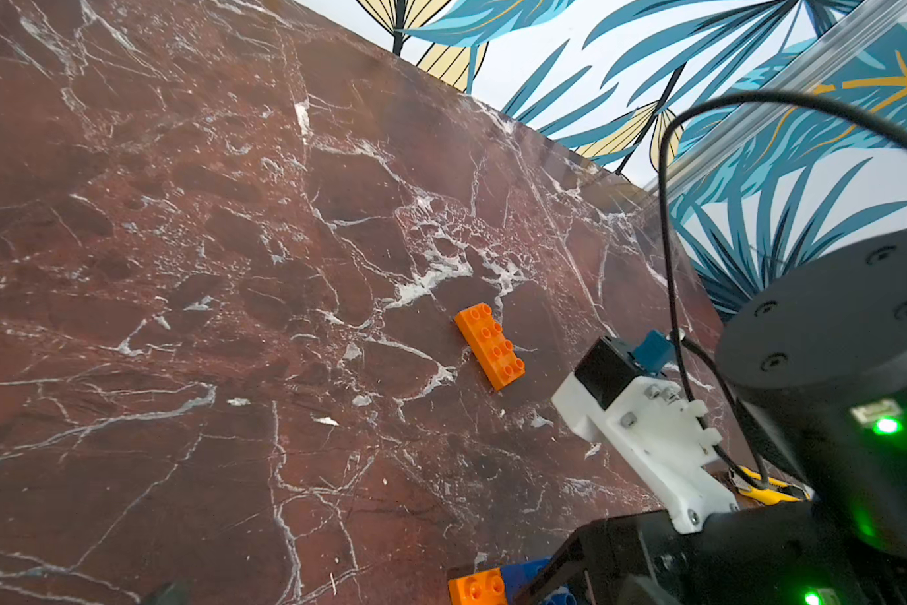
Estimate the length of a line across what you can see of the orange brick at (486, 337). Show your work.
Actual size ~ 6.3 cm
Edges: (468, 308), (512, 381)
Size in the image = sqrt((512 - 468)**2 + (381 - 308)**2) = 85 px
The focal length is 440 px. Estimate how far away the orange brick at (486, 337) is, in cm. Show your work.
Depth = focal length * actual size / size in the image = 440 * 6.3 / 85 = 32.6 cm
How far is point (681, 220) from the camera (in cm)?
76.1
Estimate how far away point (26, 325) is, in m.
0.201
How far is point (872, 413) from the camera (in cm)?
10.1
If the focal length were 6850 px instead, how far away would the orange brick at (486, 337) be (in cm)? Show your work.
Depth = focal length * actual size / size in the image = 6850 * 6.3 / 85 = 507.7 cm
